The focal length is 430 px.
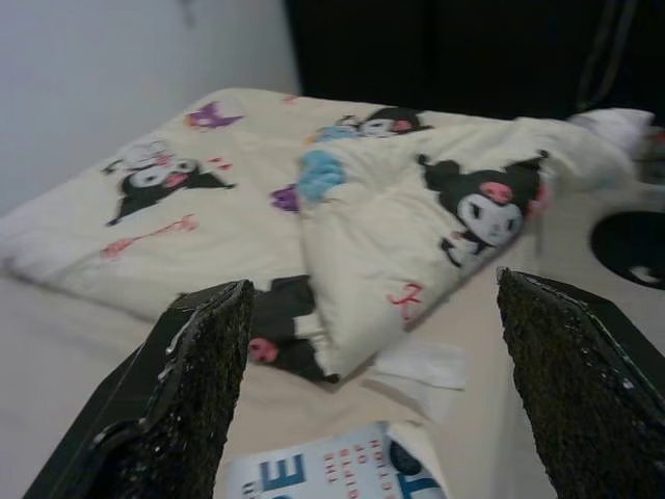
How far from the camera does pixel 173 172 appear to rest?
2.668 ft

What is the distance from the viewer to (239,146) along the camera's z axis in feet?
2.860

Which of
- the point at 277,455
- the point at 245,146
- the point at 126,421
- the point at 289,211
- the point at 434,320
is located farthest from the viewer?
the point at 245,146

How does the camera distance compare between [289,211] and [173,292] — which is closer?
[173,292]

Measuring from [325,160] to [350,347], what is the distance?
0.977 feet

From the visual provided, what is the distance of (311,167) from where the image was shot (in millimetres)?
647

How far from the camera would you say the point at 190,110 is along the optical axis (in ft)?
3.227

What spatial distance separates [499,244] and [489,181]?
9.0cm

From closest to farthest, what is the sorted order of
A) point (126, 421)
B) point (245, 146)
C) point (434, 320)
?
point (126, 421) → point (434, 320) → point (245, 146)

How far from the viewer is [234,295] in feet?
0.307

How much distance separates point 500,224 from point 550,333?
51.9 centimetres

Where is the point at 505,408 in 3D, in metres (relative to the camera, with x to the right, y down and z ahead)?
(0.183, 0.169, 0.447)

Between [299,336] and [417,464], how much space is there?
0.184 m

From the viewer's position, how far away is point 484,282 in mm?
572

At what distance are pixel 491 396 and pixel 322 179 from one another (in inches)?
14.42

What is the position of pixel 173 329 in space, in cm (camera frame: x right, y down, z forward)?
(-2.8, 1.4, 7.4)

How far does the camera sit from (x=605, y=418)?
0.213 ft

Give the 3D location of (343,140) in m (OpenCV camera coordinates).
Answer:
(0.016, -0.168, 0.662)

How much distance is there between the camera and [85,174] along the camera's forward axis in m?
0.816

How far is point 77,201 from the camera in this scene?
0.761 meters

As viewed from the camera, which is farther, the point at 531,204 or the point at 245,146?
the point at 245,146

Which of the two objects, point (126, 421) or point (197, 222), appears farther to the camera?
point (197, 222)

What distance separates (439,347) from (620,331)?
0.447 metres
